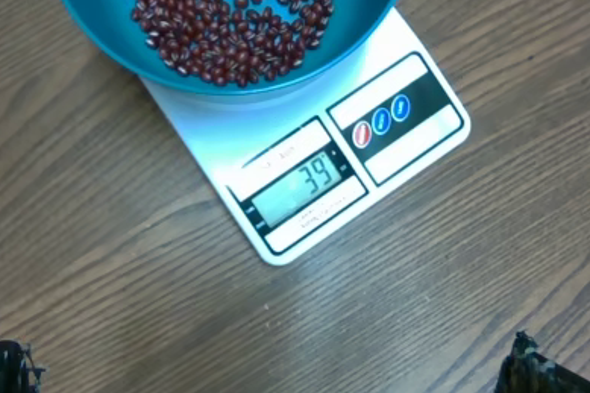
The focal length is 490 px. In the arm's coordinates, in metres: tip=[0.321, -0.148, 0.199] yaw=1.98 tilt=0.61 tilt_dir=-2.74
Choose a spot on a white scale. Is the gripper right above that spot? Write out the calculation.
White scale: at (307, 149)
Spot straight below the gripper: (265, 305)
Error right in the image ≈ 0.023 m
Error up in the image ≈ 0.091 m
Image right, in the arm's axes = (cos(yaw), sin(yaw)) = (cos(1.98), sin(1.98)) = (-0.398, 0.917)
Image up, in the arm's axes = (-sin(yaw), cos(yaw)) = (-0.917, -0.398)
Move = error right × image right + error up × image up = 0.023 × (-0.398, 0.917) + 0.091 × (-0.917, -0.398) = (-0.093, -0.015) m
Goal = tip + move = (0.321, -0.148) + (-0.093, -0.015) = (0.228, -0.163) m
Length of the move = √((-0.093)² + (-0.015)²) = 0.094 m
Lined up (within 0.02 m)? 0.094 ≥ 0.02, so no
